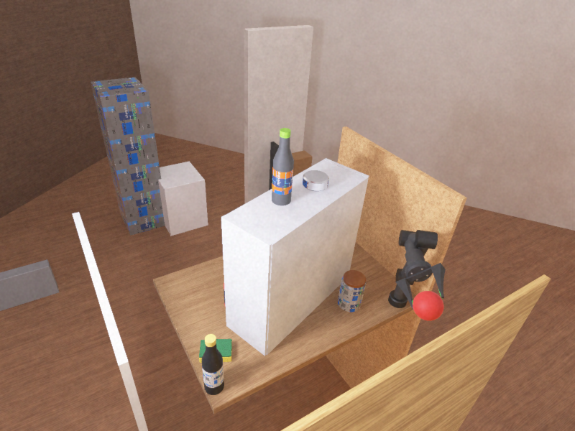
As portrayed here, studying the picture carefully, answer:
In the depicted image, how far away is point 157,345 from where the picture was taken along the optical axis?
241.5cm

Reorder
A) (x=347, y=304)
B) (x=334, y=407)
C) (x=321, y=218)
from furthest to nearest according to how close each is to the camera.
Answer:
(x=347, y=304)
(x=321, y=218)
(x=334, y=407)

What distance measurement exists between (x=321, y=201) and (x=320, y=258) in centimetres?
21.8

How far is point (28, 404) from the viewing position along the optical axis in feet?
6.826

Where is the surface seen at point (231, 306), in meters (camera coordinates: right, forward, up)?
(-0.188, 1.330, -0.304)

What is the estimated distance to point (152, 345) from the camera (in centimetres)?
241.8

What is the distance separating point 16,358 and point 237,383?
5.841 feet

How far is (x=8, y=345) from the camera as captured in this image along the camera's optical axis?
235.6cm

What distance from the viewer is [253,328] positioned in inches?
51.02

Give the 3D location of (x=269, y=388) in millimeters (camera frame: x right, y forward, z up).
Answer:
(-99, 2231, -972)

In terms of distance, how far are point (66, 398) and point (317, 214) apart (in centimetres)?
185.2

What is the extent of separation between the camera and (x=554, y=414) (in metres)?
2.206

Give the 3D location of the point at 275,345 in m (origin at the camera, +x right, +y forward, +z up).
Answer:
(-0.040, 1.353, -0.443)

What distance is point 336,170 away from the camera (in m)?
1.405

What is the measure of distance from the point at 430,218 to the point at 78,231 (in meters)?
1.163

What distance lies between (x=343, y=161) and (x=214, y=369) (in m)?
1.032

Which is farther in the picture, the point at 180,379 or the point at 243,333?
the point at 180,379

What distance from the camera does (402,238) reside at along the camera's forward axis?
130.3cm

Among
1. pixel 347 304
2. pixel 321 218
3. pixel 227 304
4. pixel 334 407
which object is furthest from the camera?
pixel 347 304

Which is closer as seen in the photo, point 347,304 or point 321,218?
point 321,218

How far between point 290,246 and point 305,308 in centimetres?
38.1

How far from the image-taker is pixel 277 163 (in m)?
1.127
